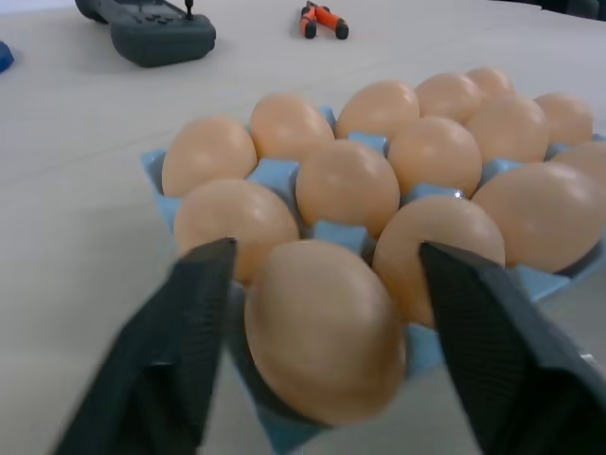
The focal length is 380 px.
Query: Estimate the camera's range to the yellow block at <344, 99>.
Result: not in the image
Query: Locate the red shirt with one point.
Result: not in the image
Query: Find the distance between the spot at <483, 232> and the camera.
Result: about 12.2 cm
